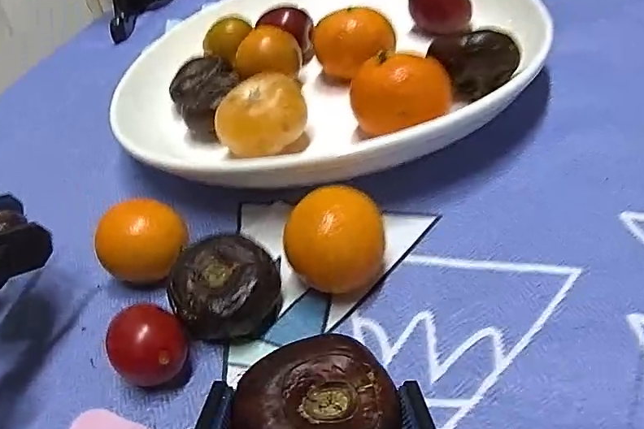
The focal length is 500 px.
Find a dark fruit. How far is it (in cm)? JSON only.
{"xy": [225, 285], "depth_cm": 17.1}
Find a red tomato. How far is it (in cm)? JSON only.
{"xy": [148, 346], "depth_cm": 15.6}
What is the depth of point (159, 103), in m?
0.294
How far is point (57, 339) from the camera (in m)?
0.199
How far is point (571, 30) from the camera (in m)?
0.281
